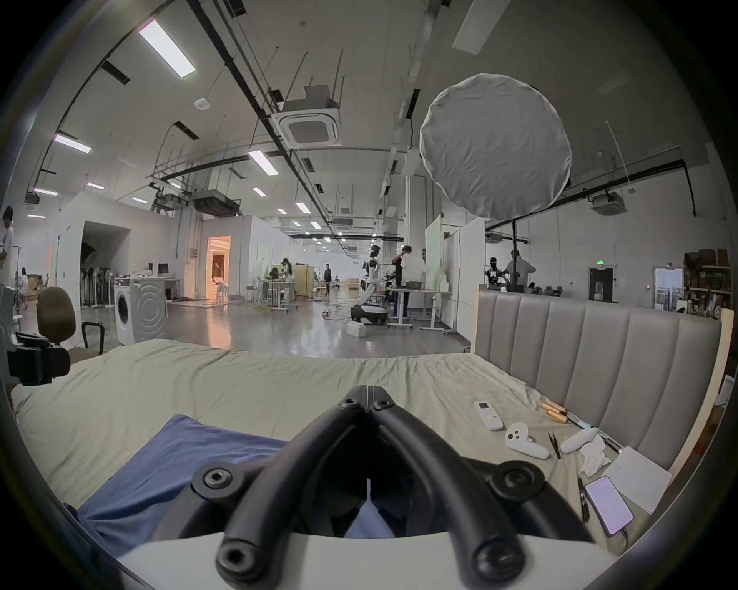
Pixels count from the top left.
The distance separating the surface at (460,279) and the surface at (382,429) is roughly three hundred sixty-two centimetres.
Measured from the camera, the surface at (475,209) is one hundred fourteen centimetres away.
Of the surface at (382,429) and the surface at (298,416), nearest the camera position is the surface at (382,429).
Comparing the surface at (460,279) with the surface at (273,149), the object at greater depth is the surface at (273,149).
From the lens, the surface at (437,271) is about three hundred ninety-two centimetres away.
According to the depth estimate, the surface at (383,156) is five hundred ninety centimetres from the camera.
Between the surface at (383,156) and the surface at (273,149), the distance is three hundred thirty-nine centimetres.
